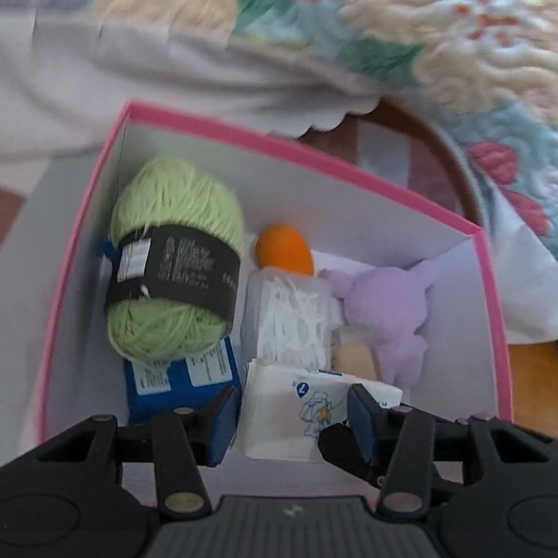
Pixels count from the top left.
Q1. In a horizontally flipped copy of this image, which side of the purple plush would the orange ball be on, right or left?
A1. Right.

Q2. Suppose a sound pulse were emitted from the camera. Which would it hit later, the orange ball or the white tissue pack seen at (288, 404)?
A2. The orange ball.

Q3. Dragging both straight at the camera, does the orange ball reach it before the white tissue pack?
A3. No.

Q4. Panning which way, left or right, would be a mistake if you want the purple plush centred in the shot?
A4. Left.

